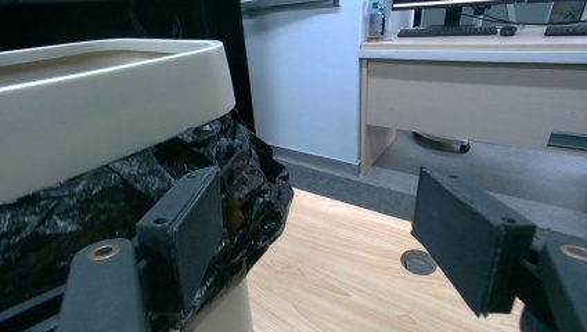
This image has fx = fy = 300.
How much farther than the spot at pixel (98, 181) is the spot at pixel (400, 91) from the camera, in inches? Reply in plain English. The spot at pixel (400, 91) is farther by 52.0 inches.
How much farther than the liner at (104, 208) is the spot at pixel (338, 139) from the camera, in inches? Reply in plain English. The spot at pixel (338, 139) is farther by 63.8 inches.
How much farther than the spot at pixel (283, 197) is the spot at pixel (374, 68) from the camera, in inches? Reply in plain English. The spot at pixel (374, 68) is farther by 49.2 inches.
The spot at pixel (540, 209) and the liner at (104, 208): distance, in inches? Reply in plain English. Close to 68.6 inches.
Between the spot at pixel (342, 216) and the spot at pixel (540, 209), what's closest to the camera? Reply in plain English. The closer one is the spot at pixel (342, 216).
Quick check: how far is the spot at pixel (98, 181) from the spot at pixel (338, 139), in inches? Reply in plain English. Close to 65.4 inches.
